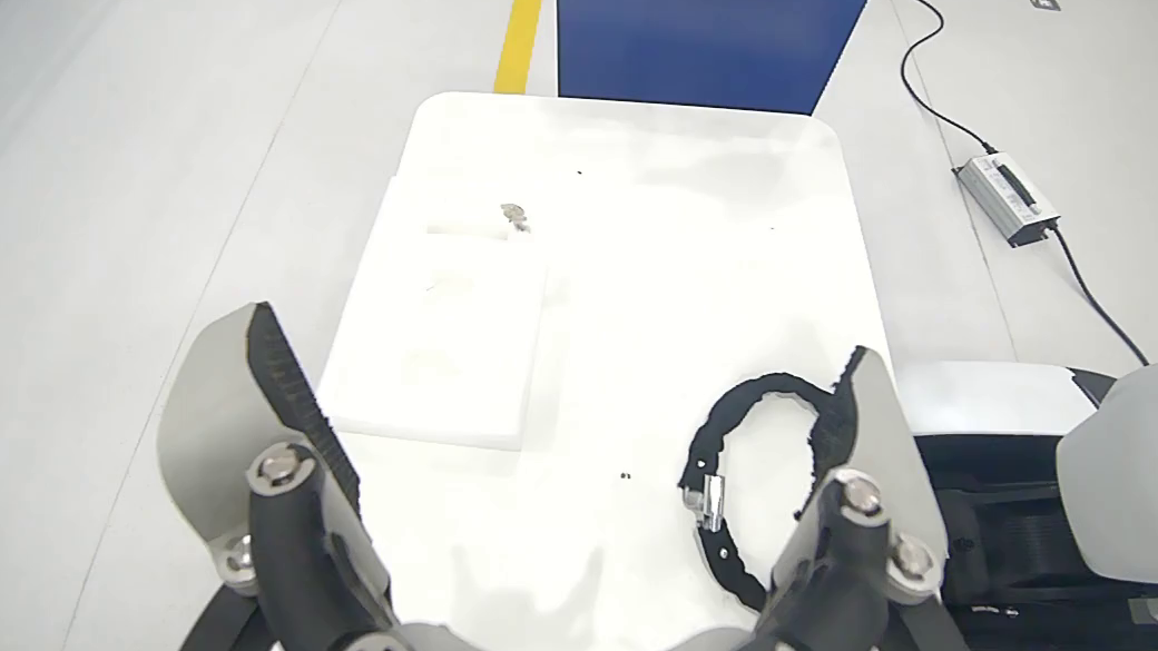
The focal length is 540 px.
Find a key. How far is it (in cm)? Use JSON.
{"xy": [511, 215], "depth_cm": 62.0}
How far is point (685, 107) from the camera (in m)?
0.768
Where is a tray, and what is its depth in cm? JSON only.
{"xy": [437, 374], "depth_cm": 52.6}
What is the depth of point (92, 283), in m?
1.288
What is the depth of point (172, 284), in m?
1.291
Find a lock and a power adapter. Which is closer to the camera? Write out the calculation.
Lock: at (713, 503), depth ≈ 47.3 cm
Power adapter: at (1009, 200), depth ≈ 142.4 cm
Comparison: 47.3 < 142.4
Closer: lock
